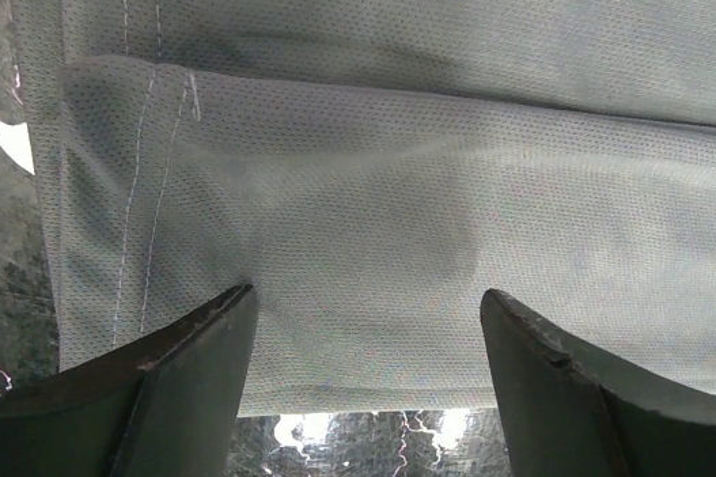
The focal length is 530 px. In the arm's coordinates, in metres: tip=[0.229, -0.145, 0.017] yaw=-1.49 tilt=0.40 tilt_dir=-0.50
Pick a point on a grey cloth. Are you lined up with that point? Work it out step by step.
Grey cloth: at (218, 53)
Going straight down, the gripper lands at: (359, 283)
Offset right in the image ≈ -0.032 m
Offset up in the image ≈ 0.068 m
Image right, in the arm's axes = (cos(yaw), sin(yaw)) = (cos(-1.49), sin(-1.49)) = (0.081, -0.997)
Image up, in the arm's axes = (-sin(yaw), cos(yaw)) = (0.997, 0.081)
Move = offset right × image right + offset up × image up = -0.032 × (0.081, -0.997) + 0.068 × (0.997, 0.081) = (0.065, 0.037) m
Target = tip + move = (0.229, -0.145) + (0.065, 0.037) = (0.294, -0.108) m
Distance to move = √(0.065² + 0.037²) = 0.075 m
Lined up (within 0.02 m)? 0.075 ≥ 0.02, so no
